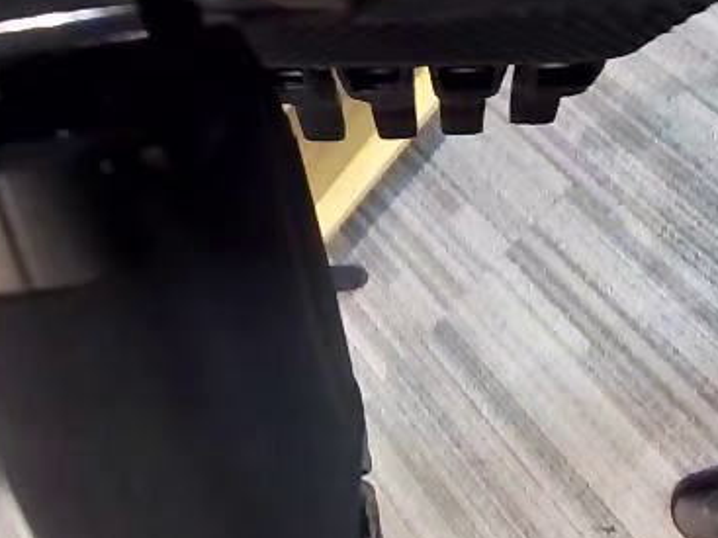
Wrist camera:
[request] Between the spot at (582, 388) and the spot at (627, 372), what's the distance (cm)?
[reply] 4.5
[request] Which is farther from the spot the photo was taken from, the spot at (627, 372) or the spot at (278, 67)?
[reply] spot at (627, 372)
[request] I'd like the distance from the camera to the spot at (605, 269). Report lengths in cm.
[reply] 55.8
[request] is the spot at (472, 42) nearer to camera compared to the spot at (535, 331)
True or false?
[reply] true
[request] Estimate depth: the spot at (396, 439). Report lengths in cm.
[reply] 68.3
